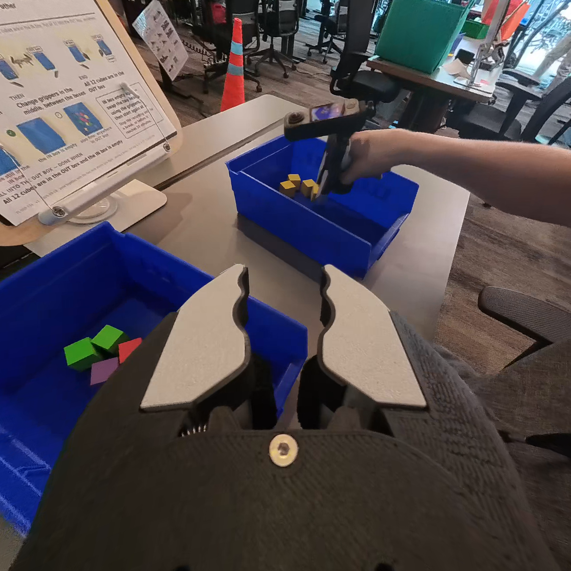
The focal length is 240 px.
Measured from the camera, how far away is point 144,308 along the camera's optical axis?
344 mm

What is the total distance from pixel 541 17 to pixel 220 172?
542.8 cm

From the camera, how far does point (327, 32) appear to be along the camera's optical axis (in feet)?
12.093

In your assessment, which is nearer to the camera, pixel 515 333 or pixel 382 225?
pixel 382 225

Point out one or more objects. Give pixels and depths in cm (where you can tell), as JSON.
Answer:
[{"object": "yellow cubes", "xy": [291, 186], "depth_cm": 51.4}, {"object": "grey chair", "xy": [525, 315], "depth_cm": 43.3}, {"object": "orange cone", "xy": [235, 68], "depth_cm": 177.0}, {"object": "green box", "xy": [417, 34], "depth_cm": 138.3}, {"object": "white stand", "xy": [138, 207], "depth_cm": 45.8}, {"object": "red cube", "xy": [128, 347]}]

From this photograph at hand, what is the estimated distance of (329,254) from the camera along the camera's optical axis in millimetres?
396

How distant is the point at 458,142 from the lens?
13.67 inches

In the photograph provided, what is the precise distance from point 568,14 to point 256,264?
598.4cm

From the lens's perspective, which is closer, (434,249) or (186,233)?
(186,233)

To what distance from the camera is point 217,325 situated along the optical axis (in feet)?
0.284

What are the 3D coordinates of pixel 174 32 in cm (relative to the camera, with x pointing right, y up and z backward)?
(-96.0, 218.2, -206.5)

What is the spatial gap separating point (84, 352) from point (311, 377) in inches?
10.64

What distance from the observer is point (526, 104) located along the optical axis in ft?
12.319

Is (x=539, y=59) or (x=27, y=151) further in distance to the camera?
(x=539, y=59)

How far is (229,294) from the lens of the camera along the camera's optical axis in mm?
102

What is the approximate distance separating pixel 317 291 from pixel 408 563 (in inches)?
14.39

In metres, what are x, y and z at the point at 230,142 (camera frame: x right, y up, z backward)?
(-0.150, 0.385, -0.647)

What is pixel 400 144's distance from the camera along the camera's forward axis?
35.6 centimetres
